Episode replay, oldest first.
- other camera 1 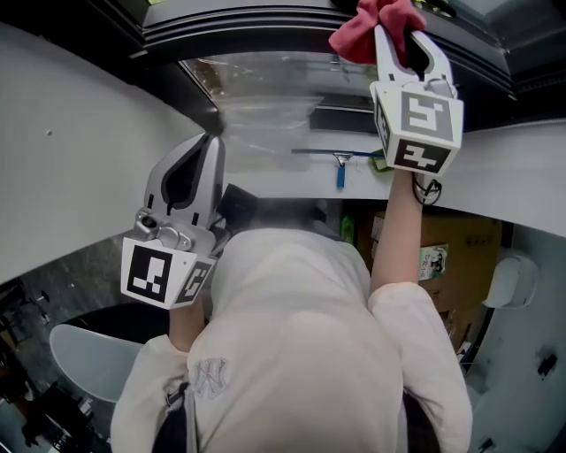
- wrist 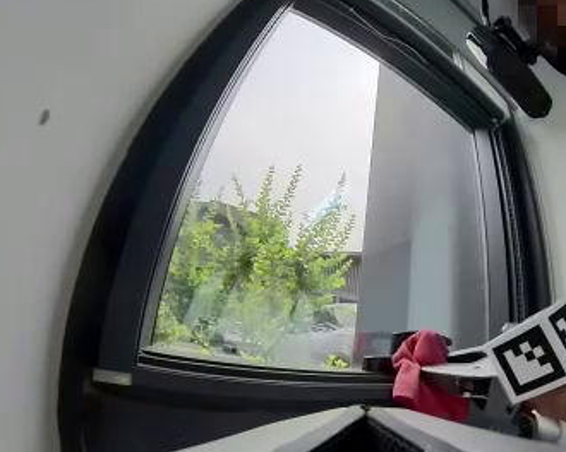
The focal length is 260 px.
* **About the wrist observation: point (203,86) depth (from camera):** 30 centimeters
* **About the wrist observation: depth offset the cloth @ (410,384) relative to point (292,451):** 17 centimeters
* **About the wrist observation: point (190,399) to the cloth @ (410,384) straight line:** 24 centimeters
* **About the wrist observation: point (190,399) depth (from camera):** 20 centimeters
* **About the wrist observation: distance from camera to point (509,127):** 59 centimeters
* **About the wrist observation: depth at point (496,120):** 61 centimeters
